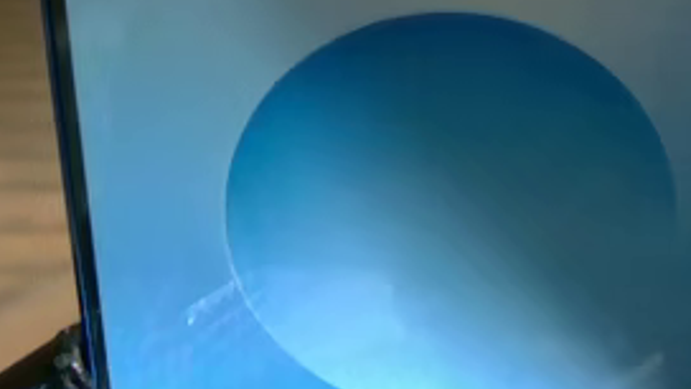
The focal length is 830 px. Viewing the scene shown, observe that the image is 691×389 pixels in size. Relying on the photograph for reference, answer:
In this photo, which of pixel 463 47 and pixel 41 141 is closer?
pixel 463 47

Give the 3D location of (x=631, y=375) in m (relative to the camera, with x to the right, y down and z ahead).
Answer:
(0.030, 0.019, 0.085)

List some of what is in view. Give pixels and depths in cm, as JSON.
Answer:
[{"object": "phone", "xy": [463, 92], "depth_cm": 7.5}]

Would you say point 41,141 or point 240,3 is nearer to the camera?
point 240,3

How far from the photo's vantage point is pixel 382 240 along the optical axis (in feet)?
0.27

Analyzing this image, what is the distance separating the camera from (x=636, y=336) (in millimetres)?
83

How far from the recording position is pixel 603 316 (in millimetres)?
83

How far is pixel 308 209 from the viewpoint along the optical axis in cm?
8.2

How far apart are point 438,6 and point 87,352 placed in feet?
0.17

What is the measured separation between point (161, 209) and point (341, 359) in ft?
0.08

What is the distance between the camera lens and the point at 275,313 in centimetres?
8.7

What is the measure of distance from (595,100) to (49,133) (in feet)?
0.51

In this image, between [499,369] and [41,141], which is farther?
[41,141]

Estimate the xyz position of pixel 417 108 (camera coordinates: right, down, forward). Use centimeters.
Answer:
(0.7, -0.8, 7.6)

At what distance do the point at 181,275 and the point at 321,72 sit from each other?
0.085ft

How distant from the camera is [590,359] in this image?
3.34 inches

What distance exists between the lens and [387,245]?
0.271ft

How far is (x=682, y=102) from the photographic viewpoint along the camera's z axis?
0.07m
